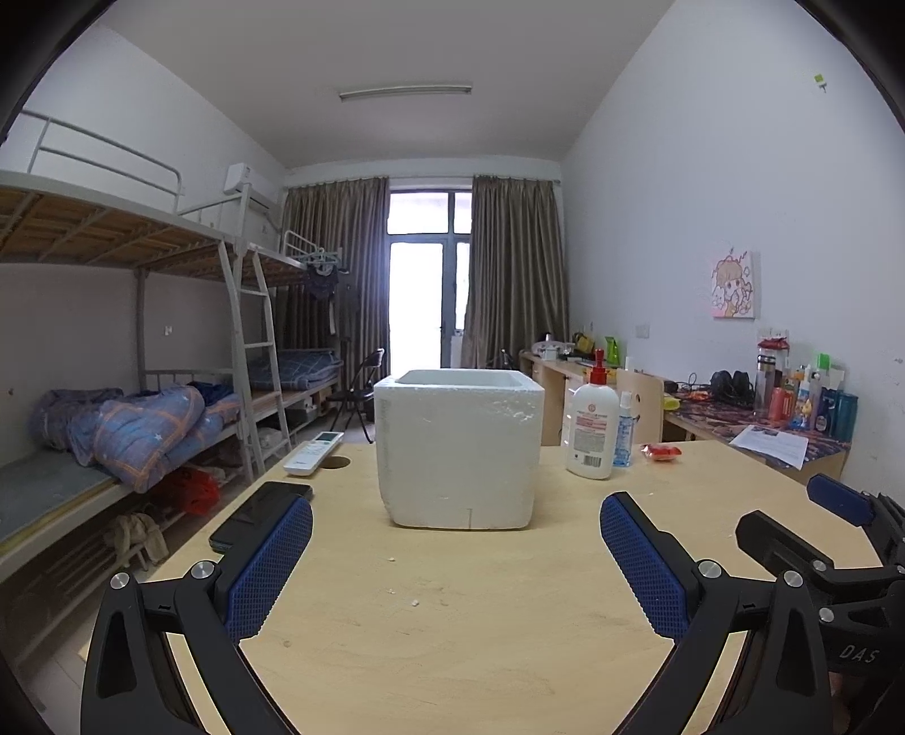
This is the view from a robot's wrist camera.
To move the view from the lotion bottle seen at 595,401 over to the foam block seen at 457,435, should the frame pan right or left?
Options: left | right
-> left
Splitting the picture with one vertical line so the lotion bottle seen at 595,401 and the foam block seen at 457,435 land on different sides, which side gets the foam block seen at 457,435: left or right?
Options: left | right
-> left
